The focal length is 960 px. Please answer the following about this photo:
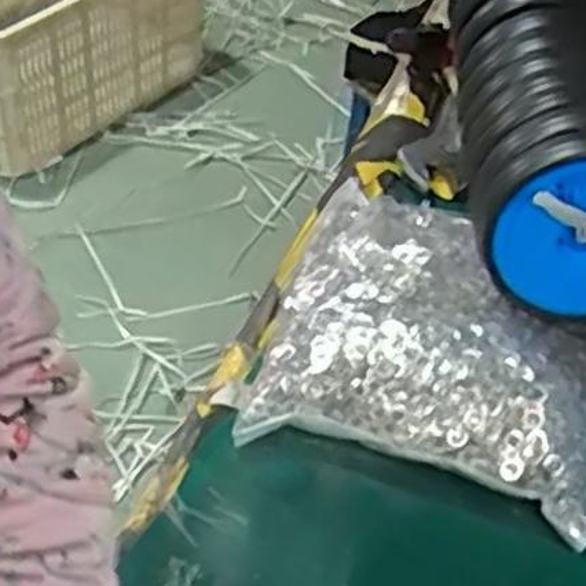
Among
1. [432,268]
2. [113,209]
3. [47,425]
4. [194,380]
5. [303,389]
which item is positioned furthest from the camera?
[113,209]

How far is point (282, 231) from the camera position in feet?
6.055

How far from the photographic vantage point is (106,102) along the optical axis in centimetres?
200.3

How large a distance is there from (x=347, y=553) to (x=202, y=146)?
1499mm

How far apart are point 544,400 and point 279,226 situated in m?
1.233

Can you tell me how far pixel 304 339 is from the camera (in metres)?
0.694

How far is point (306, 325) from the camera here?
2.312 feet

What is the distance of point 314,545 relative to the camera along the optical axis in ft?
2.013

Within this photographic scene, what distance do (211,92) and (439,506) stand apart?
5.387 feet

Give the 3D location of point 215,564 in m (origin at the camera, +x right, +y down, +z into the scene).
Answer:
(-0.048, 0.169, 0.592)

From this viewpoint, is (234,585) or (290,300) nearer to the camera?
(234,585)

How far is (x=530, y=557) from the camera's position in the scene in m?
0.627

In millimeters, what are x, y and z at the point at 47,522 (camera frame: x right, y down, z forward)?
(-92, 86, 351)

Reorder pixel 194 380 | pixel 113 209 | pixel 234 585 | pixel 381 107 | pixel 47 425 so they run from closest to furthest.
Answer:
pixel 47 425 < pixel 234 585 < pixel 381 107 < pixel 194 380 < pixel 113 209

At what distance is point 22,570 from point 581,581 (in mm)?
401

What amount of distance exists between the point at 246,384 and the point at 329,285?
0.100 meters

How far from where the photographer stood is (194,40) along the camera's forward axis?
7.097ft

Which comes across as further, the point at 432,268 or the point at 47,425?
the point at 432,268

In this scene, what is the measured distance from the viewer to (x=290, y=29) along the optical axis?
234.8 cm

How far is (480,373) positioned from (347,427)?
95 millimetres

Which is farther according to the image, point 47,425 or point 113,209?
point 113,209

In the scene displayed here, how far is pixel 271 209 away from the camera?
74.25 inches

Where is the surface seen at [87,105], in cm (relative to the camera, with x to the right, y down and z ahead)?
(-42.9, -39.2, 198.1)
